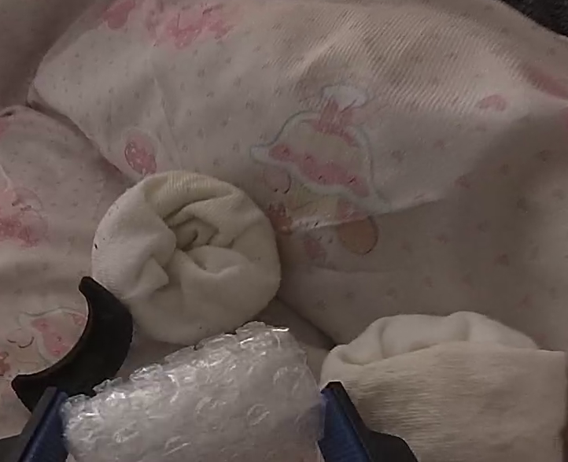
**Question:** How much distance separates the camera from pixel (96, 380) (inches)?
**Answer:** Its depth is about 6.1 in.

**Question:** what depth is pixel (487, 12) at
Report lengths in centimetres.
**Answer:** The depth is 18.2 cm.

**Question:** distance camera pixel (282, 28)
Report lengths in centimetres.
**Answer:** Looks like 18.4 cm.

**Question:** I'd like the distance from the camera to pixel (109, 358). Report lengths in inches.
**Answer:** Pixel (109, 358) sits about 6.1 in away.

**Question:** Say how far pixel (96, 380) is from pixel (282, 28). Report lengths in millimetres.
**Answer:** Roughly 152 mm in a straight line.

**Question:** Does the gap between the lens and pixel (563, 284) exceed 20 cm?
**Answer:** no

